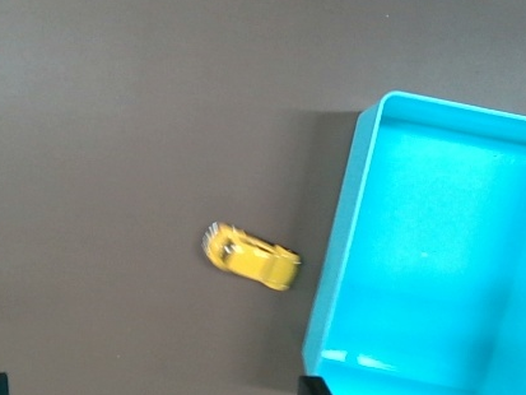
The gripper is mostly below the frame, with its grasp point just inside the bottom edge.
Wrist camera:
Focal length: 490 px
The turquoise bin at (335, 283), left or right of the fingertips, and how much in inches? -> I'd say 6.0 in to the right.
side-to-side offset of the yellow beetle car from fingertips
Give it in inches. -> It's 3.3 in to the right.
